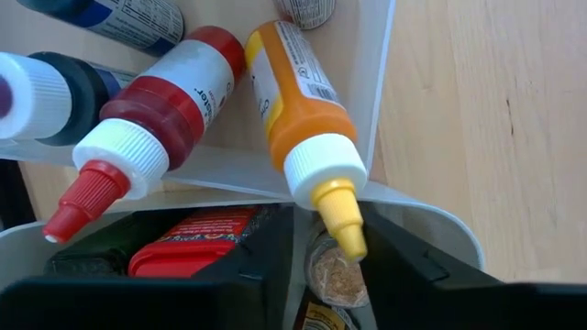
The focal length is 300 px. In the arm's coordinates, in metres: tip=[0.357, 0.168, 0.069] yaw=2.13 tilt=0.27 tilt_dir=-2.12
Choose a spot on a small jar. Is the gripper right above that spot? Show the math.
Small jar: at (335, 282)
Spot straight below the gripper: (323, 219)
Error right in the picture: about 0.004 m
Error up in the picture: about -0.033 m
Picture right, in the arm's axes = (cos(yaw), sin(yaw)) = (cos(2.13), sin(2.13)) = (-0.531, 0.848)
Picture up, in the arm's axes = (-sin(yaw), cos(yaw)) = (-0.848, -0.531)
Move = error right * picture right + error up * picture up = 0.004 * (-0.531, 0.848) + (-0.033) * (-0.848, -0.531) = (0.026, 0.021) m
Target = tip + move = (0.357, 0.168) + (0.026, 0.021) = (0.383, 0.189) m
Distance to move = sqrt(0.026^2 + 0.021^2) = 0.033 m
Lined up (within 0.02 m)? 0.033 >= 0.02, so no
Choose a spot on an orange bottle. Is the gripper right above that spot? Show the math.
Orange bottle: at (310, 131)
Spot straight below the gripper: (323, 219)
Error right in the picture: about -0.005 m
Error up in the picture: about 0.032 m
Picture right, in the arm's axes = (cos(yaw), sin(yaw)) = (cos(2.13), sin(2.13)) = (-0.531, 0.848)
Picture up, in the arm's axes = (-sin(yaw), cos(yaw)) = (-0.848, -0.531)
Move = error right * picture right + error up * picture up = -0.005 * (-0.531, 0.848) + 0.032 * (-0.848, -0.531) = (-0.024, -0.021) m
Target = tip + move = (0.357, 0.168) + (-0.024, -0.021) = (0.333, 0.147) m
Distance to move = sqrt((-0.024)^2 + (-0.021)^2) = 0.032 m
Lined up (within 0.02 m)? 0.032 >= 0.02, so no
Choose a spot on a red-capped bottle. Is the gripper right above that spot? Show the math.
Red-capped bottle: at (160, 114)
Spot straight below the gripper: (323, 219)
Error right in the picture: about -0.058 m
Error up in the picture: about 0.039 m
Picture right, in the arm's axes = (cos(yaw), sin(yaw)) = (cos(2.13), sin(2.13)) = (-0.531, 0.848)
Picture up, in the arm's axes = (-sin(yaw), cos(yaw)) = (-0.848, -0.531)
Move = error right * picture right + error up * picture up = -0.058 * (-0.531, 0.848) + 0.039 * (-0.848, -0.531) = (-0.002, -0.070) m
Target = tip + move = (0.357, 0.168) + (-0.002, -0.070) = (0.355, 0.098) m
Distance to move = sqrt((-0.002)^2 + (-0.070)^2) = 0.070 m
Lined up (within 0.02 m)? 0.070 >= 0.02, so no
